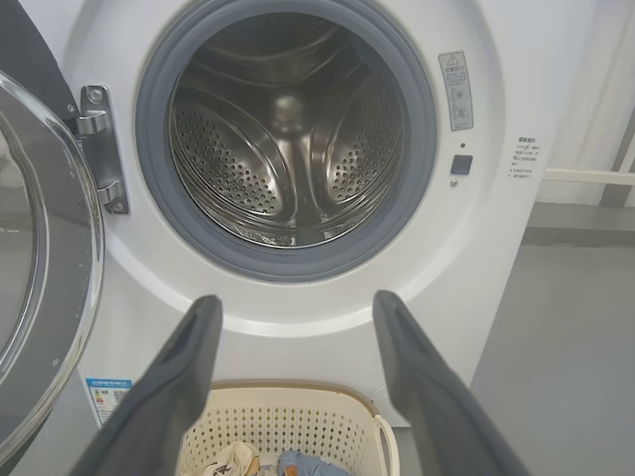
Question: How far is point (280,10) away from point (546,443) in cm?
Answer: 73.7 cm.

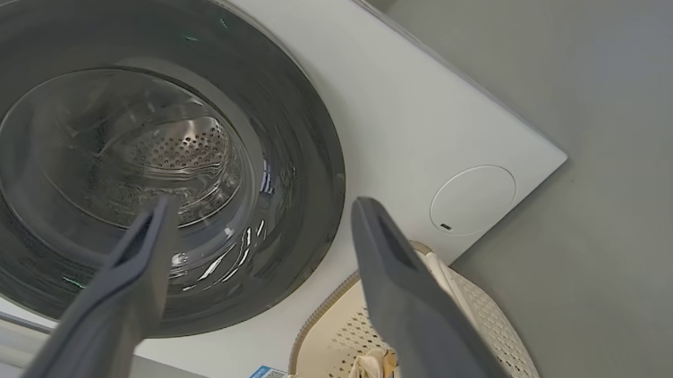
Question: How far is point (489,235) away from point (257,113) in cm?
Answer: 37.6 cm.

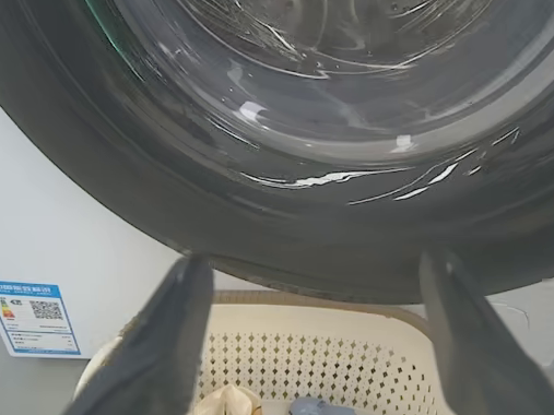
Question: How far is point (32,28) away from point (48,59) in cm?
Answer: 2.0 cm.

